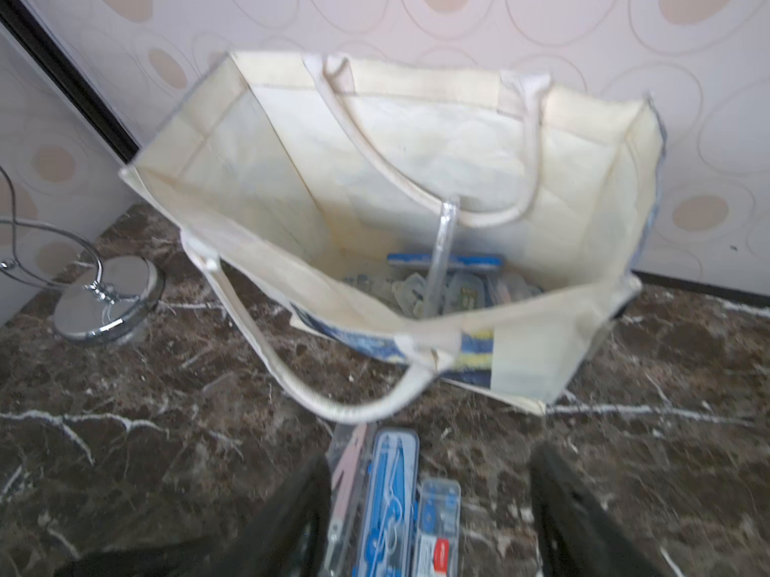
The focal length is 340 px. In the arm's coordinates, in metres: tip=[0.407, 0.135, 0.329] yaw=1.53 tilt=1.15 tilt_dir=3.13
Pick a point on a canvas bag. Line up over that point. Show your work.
Canvas bag: pixel (299, 166)
Where the gripper would land: (447, 537)
Offset right in the picture ≈ -0.161 m
Offset up in the picture ≈ 0.314 m
Picture right, in the arm's axes = (cos(yaw), sin(yaw)) = (cos(1.53), sin(1.53)) = (0.041, 0.999)
Picture up, in the arm's axes = (-sin(yaw), cos(yaw)) = (-0.999, 0.041)
Move = offset right * picture right + offset up * picture up = -0.161 * (0.041, 0.999) + 0.314 * (-0.999, 0.041) = (-0.320, -0.148) m
New position = tip + move = (0.407, 0.135) + (-0.320, -0.148) = (0.087, -0.013) m
Length of the move = sqrt((-0.320)^2 + (-0.148)^2) = 0.353 m
Lined up to begin with (within 0.02 m)? 0.353 >= 0.02, so no
